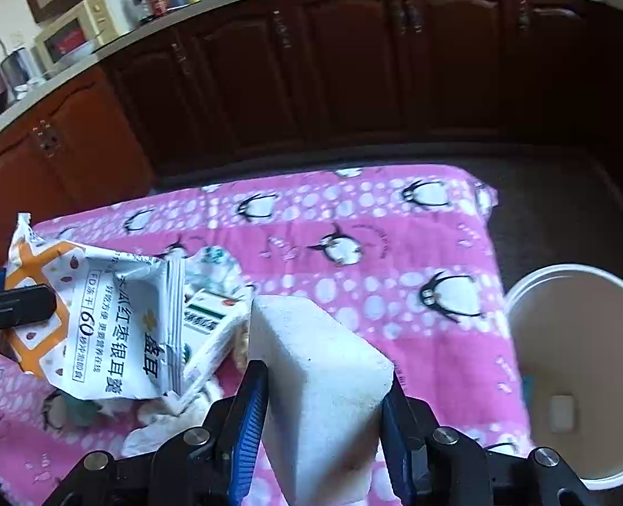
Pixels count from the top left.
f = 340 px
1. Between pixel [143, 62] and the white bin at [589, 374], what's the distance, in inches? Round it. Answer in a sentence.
I'd say 63 inches.
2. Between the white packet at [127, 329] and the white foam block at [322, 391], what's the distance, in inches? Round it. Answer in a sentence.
I'd say 5 inches.
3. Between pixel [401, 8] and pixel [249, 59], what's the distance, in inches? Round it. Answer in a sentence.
I'd say 22 inches.
